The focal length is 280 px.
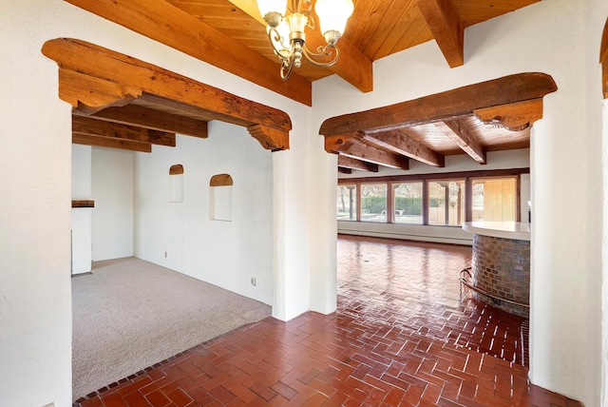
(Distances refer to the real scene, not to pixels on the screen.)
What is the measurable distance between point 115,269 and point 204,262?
2.32 metres

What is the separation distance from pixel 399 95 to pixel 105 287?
17.0 feet

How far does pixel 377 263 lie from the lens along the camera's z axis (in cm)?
609

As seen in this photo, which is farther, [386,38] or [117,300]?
[117,300]

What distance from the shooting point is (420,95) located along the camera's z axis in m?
2.63

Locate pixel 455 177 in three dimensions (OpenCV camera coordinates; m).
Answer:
(4.63, -0.80, 8.45)

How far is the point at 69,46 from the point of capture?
5.52 feet

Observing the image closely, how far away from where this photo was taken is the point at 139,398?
1.99 meters

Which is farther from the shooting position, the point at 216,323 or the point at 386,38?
the point at 216,323

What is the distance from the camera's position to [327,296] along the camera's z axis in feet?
11.1

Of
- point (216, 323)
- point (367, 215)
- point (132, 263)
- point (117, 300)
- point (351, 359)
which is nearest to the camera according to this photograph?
point (351, 359)

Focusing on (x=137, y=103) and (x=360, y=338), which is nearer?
(x=360, y=338)

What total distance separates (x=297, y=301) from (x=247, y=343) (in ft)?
2.73

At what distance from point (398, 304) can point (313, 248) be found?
55.4 inches

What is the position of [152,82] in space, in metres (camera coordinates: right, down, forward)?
(-1.12, -0.89, 2.04)

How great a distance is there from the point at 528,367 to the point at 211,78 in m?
3.64

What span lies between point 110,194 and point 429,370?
7.31 meters

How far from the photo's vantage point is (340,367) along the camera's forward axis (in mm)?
2330

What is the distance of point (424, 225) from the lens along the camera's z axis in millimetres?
9109

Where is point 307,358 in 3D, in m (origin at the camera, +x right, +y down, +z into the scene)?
(0.03, 1.38, 2.46)

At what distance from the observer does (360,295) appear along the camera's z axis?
4.10 meters

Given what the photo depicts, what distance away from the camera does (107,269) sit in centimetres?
570

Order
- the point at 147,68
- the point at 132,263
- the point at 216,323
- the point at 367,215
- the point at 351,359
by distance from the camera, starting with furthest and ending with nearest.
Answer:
the point at 367,215 > the point at 132,263 > the point at 216,323 > the point at 351,359 > the point at 147,68
